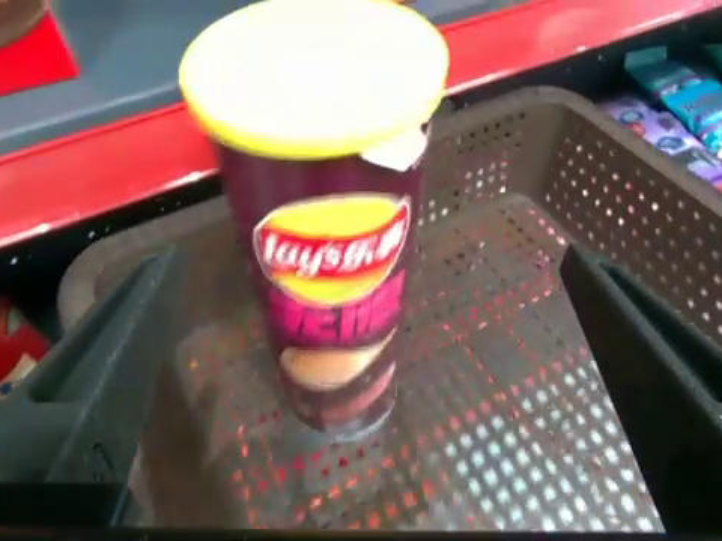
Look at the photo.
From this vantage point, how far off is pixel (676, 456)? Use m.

0.081

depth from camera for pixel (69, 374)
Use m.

0.077

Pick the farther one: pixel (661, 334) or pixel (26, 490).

pixel (661, 334)

